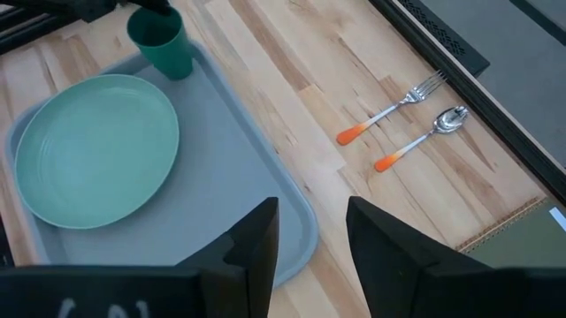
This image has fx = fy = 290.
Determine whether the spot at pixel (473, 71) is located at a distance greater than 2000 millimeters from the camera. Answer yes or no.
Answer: no
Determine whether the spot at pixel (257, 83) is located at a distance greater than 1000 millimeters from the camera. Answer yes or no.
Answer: no
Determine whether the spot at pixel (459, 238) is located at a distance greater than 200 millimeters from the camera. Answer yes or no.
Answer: yes
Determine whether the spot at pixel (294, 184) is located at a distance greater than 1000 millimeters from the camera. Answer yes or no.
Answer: no
